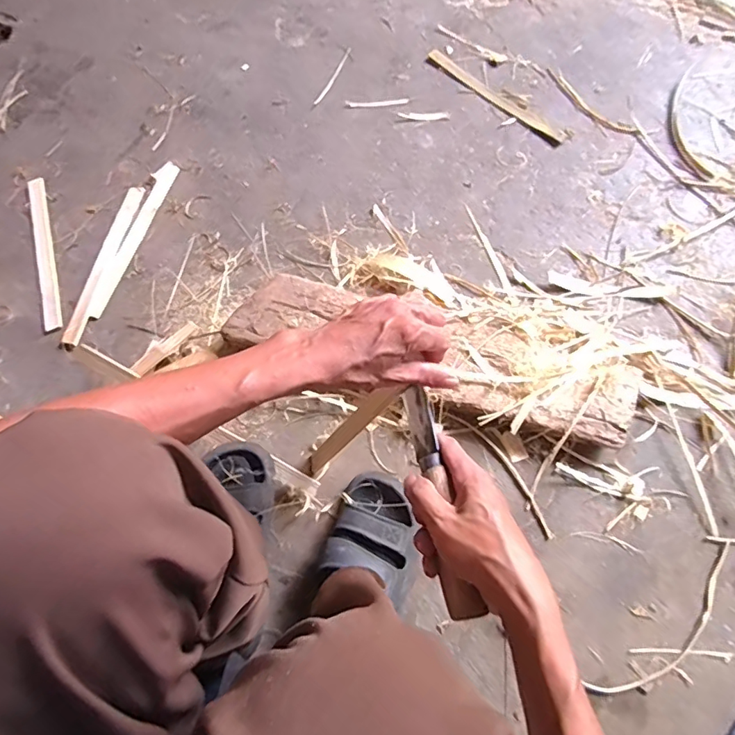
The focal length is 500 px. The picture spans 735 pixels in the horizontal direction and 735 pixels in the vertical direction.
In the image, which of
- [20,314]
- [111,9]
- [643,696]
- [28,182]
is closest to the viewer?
[643,696]

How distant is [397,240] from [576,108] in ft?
1.38

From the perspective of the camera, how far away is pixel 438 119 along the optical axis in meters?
0.89

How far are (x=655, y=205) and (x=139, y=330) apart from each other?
83.8 cm

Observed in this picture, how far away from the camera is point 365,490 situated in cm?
63.3

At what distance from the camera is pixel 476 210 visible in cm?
81.5

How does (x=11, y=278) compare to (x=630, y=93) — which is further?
(x=630, y=93)

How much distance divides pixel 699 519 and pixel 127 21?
1.33 metres

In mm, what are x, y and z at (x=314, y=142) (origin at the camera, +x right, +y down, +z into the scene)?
(-94, -398, 881)

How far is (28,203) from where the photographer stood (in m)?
0.85

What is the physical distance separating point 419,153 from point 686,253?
0.46 m

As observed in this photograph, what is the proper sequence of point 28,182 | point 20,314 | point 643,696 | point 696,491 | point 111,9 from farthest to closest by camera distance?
point 111,9
point 28,182
point 20,314
point 696,491
point 643,696

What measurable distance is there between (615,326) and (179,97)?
86.7cm

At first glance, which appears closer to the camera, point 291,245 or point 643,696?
point 643,696

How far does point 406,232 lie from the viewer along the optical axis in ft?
2.64

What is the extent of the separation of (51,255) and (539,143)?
2.760ft

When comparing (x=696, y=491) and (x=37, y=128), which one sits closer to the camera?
(x=696, y=491)

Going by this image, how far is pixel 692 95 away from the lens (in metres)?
0.88

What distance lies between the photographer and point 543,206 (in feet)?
2.66

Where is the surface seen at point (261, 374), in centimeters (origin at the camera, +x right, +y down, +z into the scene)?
(-7.9, 0.5, 36.8)

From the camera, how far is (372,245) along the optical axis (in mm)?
793

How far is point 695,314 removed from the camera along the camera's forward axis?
729mm

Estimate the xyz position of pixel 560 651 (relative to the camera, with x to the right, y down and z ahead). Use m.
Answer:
(0.119, 0.176, 0.307)
